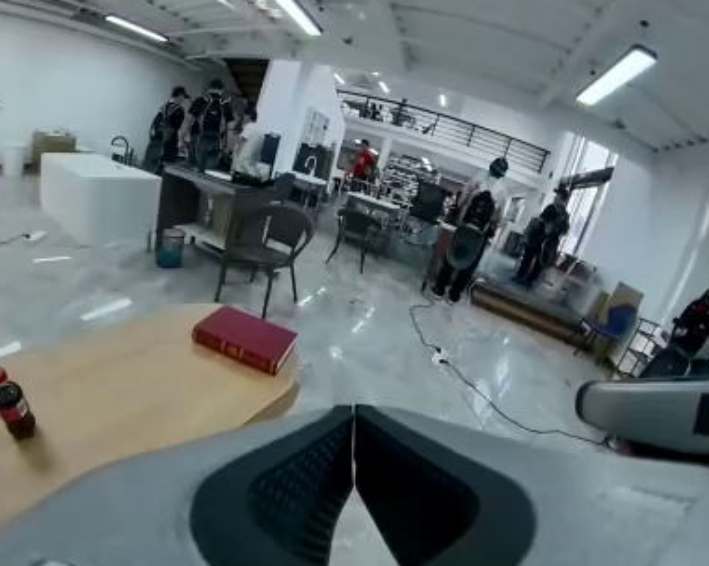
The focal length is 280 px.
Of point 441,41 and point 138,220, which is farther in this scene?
point 441,41

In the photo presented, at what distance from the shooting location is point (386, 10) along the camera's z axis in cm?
211.3

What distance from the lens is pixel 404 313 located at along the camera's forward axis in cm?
256.3

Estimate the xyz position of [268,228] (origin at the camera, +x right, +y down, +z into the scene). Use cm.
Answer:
(-62.6, -39.9, 199.0)

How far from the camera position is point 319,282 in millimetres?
2629

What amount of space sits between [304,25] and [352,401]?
364.3 cm

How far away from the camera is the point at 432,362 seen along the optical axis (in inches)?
76.69

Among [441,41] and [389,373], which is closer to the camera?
[389,373]

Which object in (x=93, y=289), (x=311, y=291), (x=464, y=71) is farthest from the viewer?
(x=464, y=71)

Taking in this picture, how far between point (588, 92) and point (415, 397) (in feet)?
10.137

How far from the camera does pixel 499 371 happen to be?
2.085m

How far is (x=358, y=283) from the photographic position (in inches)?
114.16

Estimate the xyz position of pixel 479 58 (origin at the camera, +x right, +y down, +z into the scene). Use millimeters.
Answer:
(1423, -2542, 2516)

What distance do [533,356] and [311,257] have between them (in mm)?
2593

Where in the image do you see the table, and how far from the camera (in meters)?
[120, 390], 0.524 meters

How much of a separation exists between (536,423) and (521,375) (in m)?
0.597

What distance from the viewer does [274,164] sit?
13.967 feet

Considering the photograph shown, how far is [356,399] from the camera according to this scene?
4.629ft
